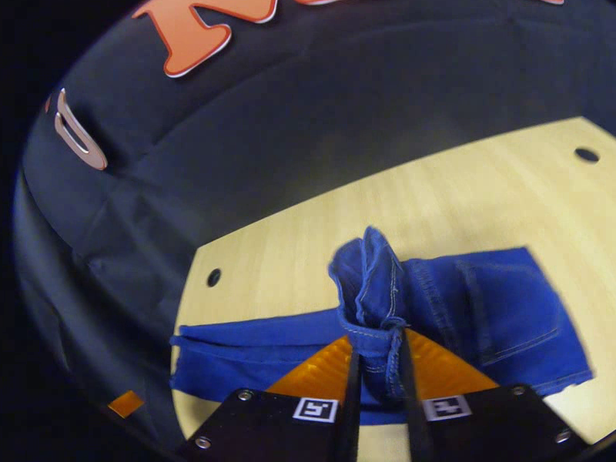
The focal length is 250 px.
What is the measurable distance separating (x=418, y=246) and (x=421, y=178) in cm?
15.8

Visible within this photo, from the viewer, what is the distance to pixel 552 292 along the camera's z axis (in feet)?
0.49

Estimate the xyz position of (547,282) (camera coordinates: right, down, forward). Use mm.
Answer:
(243, 65, 160)

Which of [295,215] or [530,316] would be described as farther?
[295,215]

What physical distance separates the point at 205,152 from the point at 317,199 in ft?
0.84

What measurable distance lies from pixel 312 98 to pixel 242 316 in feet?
1.42

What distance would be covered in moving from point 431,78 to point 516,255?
309 millimetres

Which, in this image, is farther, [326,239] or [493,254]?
[326,239]

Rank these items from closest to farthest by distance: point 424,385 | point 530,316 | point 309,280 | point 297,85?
1. point 424,385
2. point 530,316
3. point 297,85
4. point 309,280

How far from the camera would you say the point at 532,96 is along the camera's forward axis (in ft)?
0.78

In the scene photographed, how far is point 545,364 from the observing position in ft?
0.36

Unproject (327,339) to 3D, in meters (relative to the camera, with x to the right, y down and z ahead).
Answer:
(0.017, 0.148, 0.273)

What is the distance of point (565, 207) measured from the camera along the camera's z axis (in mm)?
198

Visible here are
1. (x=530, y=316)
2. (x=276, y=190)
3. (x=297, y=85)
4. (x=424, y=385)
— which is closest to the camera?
(x=424, y=385)

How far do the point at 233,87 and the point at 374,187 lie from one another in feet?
1.05

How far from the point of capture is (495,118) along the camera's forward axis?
0.30 m

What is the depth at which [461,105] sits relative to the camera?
29.8 cm

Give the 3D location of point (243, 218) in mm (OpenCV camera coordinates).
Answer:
(-158, -34, 585)

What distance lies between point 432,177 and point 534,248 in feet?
0.74

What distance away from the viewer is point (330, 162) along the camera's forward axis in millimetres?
433

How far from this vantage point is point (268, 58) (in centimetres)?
25.3

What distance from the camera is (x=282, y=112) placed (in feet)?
1.11

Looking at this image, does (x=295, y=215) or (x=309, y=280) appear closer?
(x=309, y=280)
